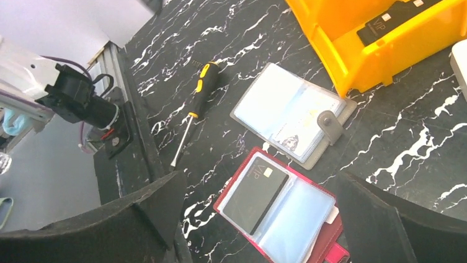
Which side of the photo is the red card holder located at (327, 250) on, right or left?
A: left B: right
B
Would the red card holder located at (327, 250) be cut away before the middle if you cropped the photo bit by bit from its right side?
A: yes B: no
A
